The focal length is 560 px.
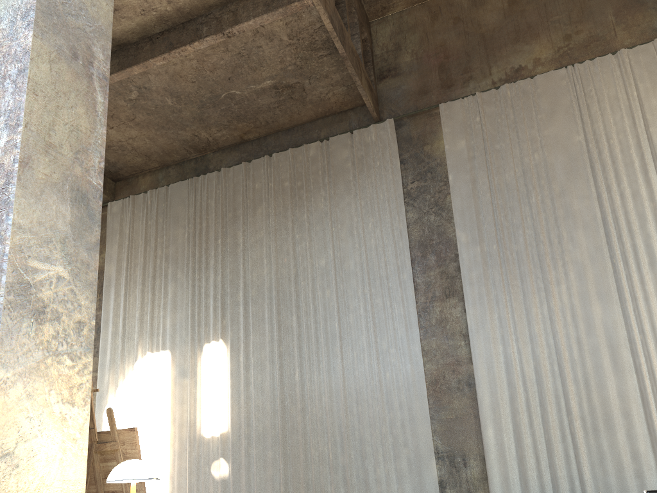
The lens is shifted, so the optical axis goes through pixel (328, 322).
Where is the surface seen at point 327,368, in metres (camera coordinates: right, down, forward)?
(-0.02, 0.90, 11.17)

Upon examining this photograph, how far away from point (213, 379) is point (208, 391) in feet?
0.97

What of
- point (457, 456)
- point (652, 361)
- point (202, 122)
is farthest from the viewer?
point (202, 122)

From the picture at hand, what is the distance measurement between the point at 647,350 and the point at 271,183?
326 inches

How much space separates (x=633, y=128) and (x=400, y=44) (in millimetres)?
5399

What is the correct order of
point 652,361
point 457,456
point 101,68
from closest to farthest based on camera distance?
point 101,68 → point 652,361 → point 457,456

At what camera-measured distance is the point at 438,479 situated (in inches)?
395

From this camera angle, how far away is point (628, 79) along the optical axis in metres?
10.4

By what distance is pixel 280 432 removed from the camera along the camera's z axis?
1114 centimetres

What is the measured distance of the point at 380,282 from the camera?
1122 centimetres

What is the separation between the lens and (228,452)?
11.6 m

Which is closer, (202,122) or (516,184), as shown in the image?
(516,184)

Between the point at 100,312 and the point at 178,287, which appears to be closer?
the point at 178,287

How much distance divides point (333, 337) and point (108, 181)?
7.86m

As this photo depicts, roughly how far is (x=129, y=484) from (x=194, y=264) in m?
10.1

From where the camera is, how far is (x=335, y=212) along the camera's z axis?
1200cm

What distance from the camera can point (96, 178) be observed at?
348 cm

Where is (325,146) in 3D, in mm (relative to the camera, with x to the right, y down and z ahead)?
(-64, -3940, 12577)

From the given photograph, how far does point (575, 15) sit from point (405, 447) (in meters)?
9.22

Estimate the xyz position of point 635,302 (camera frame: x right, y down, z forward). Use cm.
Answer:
(513, -35, 942)

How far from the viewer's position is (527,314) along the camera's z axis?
10065mm

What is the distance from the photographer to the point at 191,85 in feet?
38.4

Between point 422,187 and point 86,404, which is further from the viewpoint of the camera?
point 422,187
